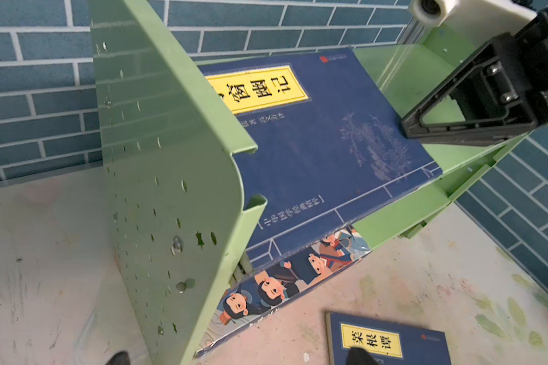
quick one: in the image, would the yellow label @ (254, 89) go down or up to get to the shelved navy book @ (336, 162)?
Down.
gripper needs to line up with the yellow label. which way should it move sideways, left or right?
Right.
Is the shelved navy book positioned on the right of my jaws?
Yes.
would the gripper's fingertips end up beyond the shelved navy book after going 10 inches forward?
Yes.
